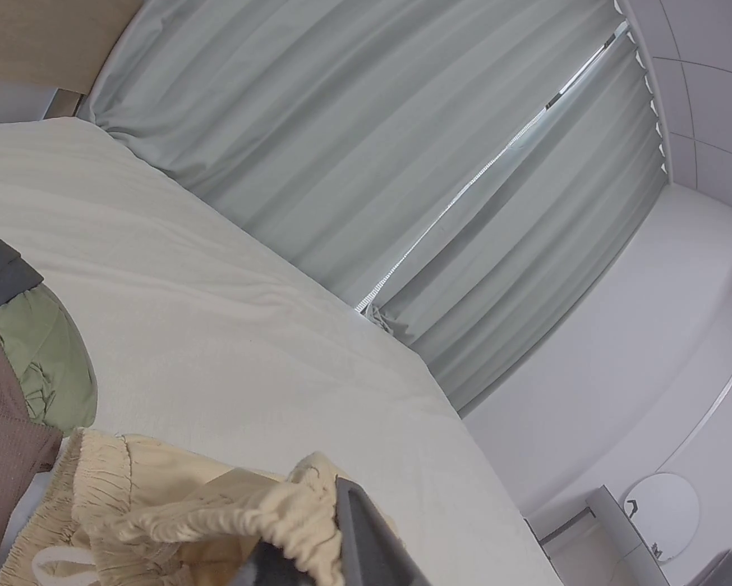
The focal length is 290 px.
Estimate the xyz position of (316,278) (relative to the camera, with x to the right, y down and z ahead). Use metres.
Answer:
(-0.221, -0.067, 1.303)

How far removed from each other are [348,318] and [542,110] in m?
1.406

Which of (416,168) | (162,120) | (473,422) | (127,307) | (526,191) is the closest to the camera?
(127,307)

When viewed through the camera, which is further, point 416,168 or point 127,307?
point 416,168

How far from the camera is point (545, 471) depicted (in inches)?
66.13

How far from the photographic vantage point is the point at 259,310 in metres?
0.607

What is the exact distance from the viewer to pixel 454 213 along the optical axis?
1.356 metres

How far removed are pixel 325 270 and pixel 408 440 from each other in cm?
84.2

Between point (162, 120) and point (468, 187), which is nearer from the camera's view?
point (162, 120)

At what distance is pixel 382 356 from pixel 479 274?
789mm

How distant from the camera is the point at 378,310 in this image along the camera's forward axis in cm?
150.7

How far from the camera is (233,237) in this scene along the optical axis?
886 mm

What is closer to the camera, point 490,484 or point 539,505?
point 490,484

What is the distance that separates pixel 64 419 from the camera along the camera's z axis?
0.135 meters

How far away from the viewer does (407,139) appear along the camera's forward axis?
1122 millimetres

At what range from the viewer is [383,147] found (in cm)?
110.9

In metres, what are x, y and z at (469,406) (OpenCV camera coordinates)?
(0.821, 0.851, 2.117)

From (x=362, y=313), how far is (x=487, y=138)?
101.7 cm

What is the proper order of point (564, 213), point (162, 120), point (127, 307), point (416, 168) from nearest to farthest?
point (127, 307)
point (162, 120)
point (416, 168)
point (564, 213)

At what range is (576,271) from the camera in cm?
180.3

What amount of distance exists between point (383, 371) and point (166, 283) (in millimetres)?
726

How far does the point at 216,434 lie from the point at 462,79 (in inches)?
56.59

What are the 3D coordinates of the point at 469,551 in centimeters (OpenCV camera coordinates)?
(22.4, 49.1, 42.7)
